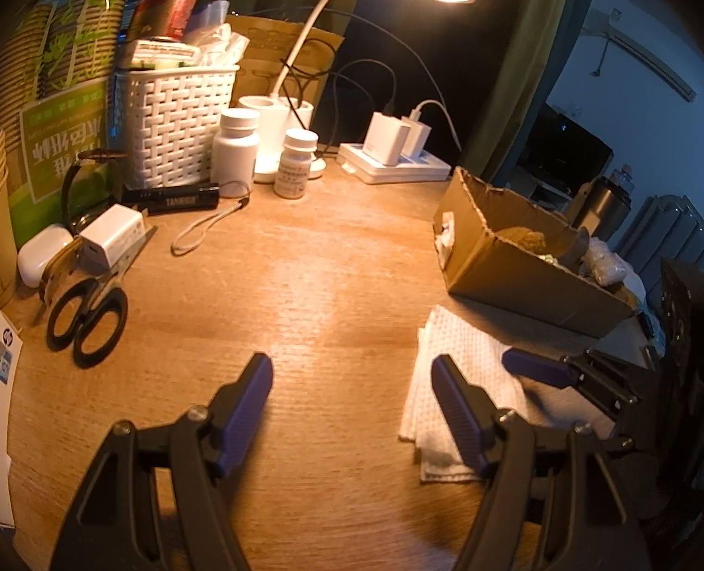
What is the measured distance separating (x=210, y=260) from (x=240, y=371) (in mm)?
83

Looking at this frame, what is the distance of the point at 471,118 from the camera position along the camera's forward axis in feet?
2.598

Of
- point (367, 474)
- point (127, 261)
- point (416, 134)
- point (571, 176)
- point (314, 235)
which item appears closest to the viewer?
point (367, 474)

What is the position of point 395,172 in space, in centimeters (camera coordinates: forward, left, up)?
(33.8, -5.6, 14.4)

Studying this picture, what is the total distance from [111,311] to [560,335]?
1.245 ft

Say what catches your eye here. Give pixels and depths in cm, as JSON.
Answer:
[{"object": "black flashlight", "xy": [172, 200], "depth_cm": 18.4}]

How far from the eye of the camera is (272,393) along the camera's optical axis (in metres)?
0.128

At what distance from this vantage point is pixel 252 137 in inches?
8.01

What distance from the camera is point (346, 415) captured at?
13.1 cm

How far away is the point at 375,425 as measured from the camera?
131 mm

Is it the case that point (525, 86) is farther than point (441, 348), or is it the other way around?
point (525, 86)

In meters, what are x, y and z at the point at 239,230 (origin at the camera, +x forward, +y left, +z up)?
(0.202, 0.086, 0.042)

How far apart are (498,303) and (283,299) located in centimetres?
18.0

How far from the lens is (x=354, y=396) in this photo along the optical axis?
140 mm

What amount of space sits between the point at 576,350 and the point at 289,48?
462 mm

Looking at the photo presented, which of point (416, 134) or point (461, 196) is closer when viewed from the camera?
point (461, 196)

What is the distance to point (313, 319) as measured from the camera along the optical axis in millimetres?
167

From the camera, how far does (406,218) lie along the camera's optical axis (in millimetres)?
293
